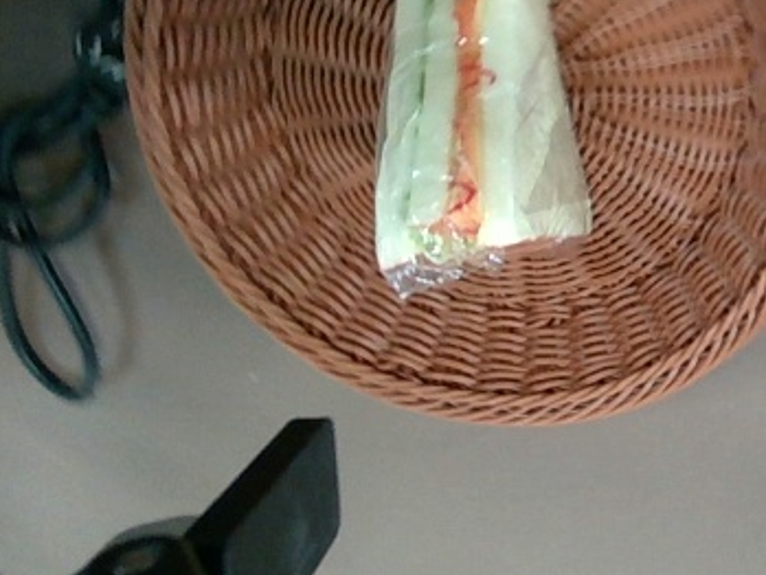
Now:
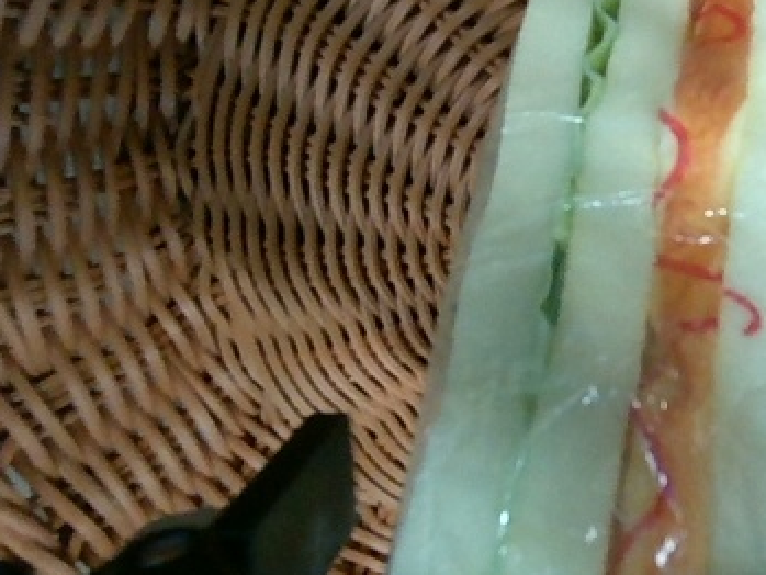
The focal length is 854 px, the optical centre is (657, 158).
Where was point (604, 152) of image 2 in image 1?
[434, 30]
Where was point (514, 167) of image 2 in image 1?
[401, 50]
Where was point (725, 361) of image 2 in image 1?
[483, 96]
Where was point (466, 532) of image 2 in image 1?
[399, 172]
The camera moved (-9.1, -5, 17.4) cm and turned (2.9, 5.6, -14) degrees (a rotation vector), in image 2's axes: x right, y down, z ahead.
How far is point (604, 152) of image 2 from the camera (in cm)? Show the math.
Match in image 1: (434, 30)
Lens distortion: small
With the camera's turn undone = (434, 30) rotated by (-2.9, -5.6, 14) degrees = (379, 9)
Shift in x = 379 - 604 = -225 px
Pixels from centre = 379 - 657 = -278 px
Depth = (focal length · move right - pixels from centre · move ahead) / shift = (854 · (-9.1) - (-278) · 17.4) / (-225) = (-7771.4 - (-4837.2)) / (-225) = -2934.2 / (-225) = 13.0 cm
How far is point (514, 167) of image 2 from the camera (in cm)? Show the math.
Match in image 1: (401, 50)
Lens distortion: small
With the camera's turn undone = (401, 50) rotated by (-2.9, -5.6, 14) degrees = (340, 20)
Shift in x = 340 - 514 = -174 px
Pixels from centre = 340 - 657 = -317 px
Depth = (focal length · move right - pixels from centre · move ahead) / shift = (854 · (-9.1) - (-317) · 17.4) / (-174) = (-7771.4 - (-5515.8)) / (-174) = -2255.6 / (-174) = 13.0 cm
